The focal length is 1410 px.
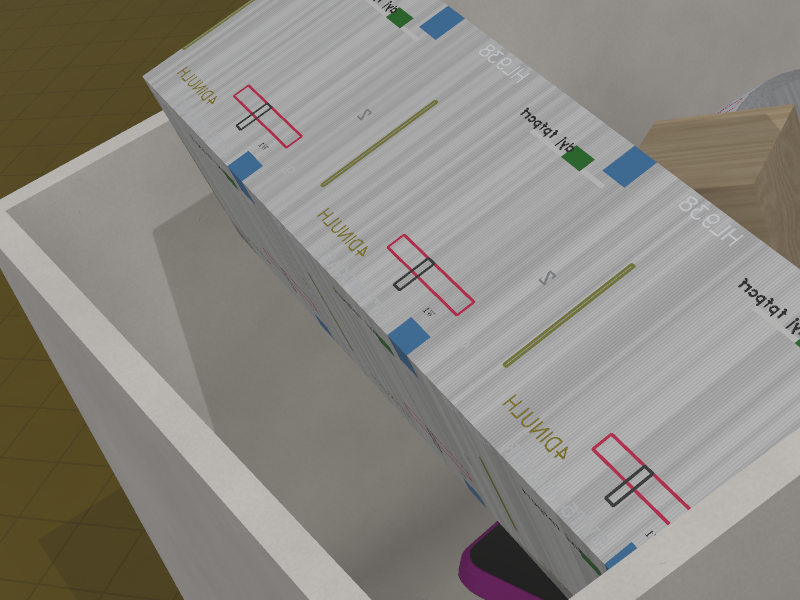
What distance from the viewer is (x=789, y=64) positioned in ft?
1.915

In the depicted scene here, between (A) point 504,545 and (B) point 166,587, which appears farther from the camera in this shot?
(B) point 166,587

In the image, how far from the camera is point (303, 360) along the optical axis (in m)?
0.508

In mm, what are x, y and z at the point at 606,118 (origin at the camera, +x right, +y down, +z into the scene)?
(79, -69, 541)

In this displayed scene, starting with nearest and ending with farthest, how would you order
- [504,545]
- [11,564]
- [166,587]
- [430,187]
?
[430,187]
[504,545]
[166,587]
[11,564]

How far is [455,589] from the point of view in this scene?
21.63 inches

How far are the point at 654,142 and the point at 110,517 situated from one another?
342 mm

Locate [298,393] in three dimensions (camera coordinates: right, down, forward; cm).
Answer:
(-3.7, 3.4, 51.3)

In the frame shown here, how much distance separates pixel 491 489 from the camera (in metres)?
0.331

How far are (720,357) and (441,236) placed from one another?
0.239 ft

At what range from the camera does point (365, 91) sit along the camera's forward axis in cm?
36.0

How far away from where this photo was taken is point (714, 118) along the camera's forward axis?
41.3cm

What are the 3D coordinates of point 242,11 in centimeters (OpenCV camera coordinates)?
(-4.4, -8.0, 39.4)

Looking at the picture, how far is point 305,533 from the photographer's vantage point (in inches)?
11.03

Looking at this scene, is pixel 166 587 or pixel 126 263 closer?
pixel 126 263

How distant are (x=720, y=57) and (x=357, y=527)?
0.235 meters

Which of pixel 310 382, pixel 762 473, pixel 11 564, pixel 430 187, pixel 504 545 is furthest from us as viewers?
pixel 11 564

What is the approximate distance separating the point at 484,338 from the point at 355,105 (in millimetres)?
84

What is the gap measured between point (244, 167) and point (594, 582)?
15.4 cm

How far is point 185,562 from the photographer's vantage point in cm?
44.4

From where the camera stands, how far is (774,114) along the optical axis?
1.317 ft

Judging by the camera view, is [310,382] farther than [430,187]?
Yes

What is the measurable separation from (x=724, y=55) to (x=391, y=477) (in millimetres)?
213
